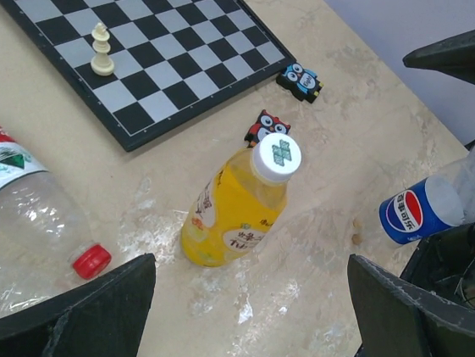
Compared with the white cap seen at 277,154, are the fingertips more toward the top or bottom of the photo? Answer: Bottom.
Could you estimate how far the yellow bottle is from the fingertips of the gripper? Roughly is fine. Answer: 5 in.
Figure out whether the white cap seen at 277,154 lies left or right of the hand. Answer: Right.
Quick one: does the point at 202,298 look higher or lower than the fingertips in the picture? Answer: Lower.
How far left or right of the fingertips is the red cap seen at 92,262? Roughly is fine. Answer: 6 in left.
